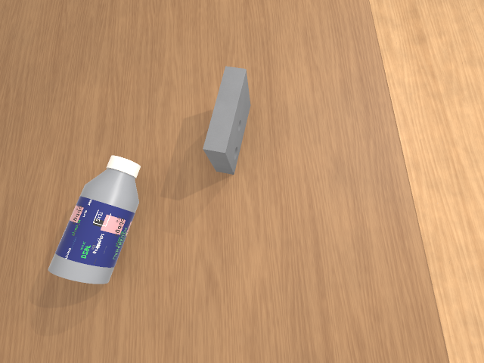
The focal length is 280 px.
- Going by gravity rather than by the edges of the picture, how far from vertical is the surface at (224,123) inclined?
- approx. 90°
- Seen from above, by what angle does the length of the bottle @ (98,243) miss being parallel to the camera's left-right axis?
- approx. 74°
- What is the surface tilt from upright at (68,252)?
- approx. 86°
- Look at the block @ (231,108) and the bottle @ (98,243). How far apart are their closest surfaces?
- approx. 7.5 cm
